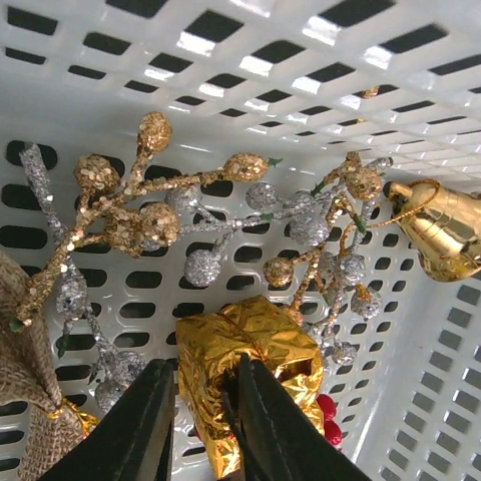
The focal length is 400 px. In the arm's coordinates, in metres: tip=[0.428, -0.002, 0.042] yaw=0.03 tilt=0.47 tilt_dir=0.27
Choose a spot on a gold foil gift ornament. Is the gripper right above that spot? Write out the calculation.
Gold foil gift ornament: pixel (252, 326)
Where the gripper would land: (208, 379)
Gap right in the picture: about 0.018 m
Gap up in the picture: about 0.005 m
Picture right, in the arm's axes = (cos(yaw), sin(yaw)) = (cos(0.03), sin(0.03)) = (1.000, 0.030)
Picture up, in the arm's axes = (-sin(yaw), cos(yaw)) = (-0.030, 1.000)
Move = gap right * picture right + gap up * picture up = 0.018 * (1.000, 0.030) + 0.005 * (-0.030, 1.000) = (0.018, 0.006) m
Target = tip + move = (0.428, -0.002) + (0.018, 0.006) = (0.446, 0.004) m
Length of the move = sqrt(0.018^2 + 0.006^2) = 0.019 m
Lined up (within 0.02 m)? 0.019 < 0.02, so yes
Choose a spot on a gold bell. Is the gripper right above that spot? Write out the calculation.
Gold bell: pixel (459, 230)
Where the gripper would land: (208, 379)
Gap right in the picture: about 0.093 m
Gap up in the picture: about 0.024 m
Picture right, in the arm's axes = (cos(yaw), sin(yaw)) = (cos(0.03), sin(0.03)) = (1.000, 0.030)
Picture up, in the arm's axes = (-sin(yaw), cos(yaw)) = (-0.030, 1.000)
Move = gap right * picture right + gap up * picture up = 0.093 * (1.000, 0.030) + 0.024 * (-0.030, 1.000) = (0.092, 0.027) m
Target = tip + move = (0.428, -0.002) + (0.092, 0.027) = (0.520, 0.025) m
Length of the move = sqrt(0.092^2 + 0.027^2) = 0.096 m
Lined up (within 0.02 m)? 0.096 >= 0.02, so no
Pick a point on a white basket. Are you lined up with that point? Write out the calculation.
White basket: pixel (430, 408)
Where the gripper would land: (208, 379)
Gap right in the picture: about 0.112 m
Gap up in the picture: about -0.060 m
Picture right, in the arm's axes = (cos(yaw), sin(yaw)) = (cos(0.03), sin(0.03)) = (1.000, 0.030)
Picture up, in the arm's axes = (-sin(yaw), cos(yaw)) = (-0.030, 1.000)
Move = gap right * picture right + gap up * picture up = 0.112 * (1.000, 0.030) + (-0.060) * (-0.030, 1.000) = (0.114, -0.057) m
Target = tip + move = (0.428, -0.002) + (0.114, -0.057) = (0.542, -0.059) m
Length of the move = sqrt(0.114^2 + (-0.057)^2) = 0.127 m
Lined up (within 0.02 m)? 0.127 >= 0.02, so no
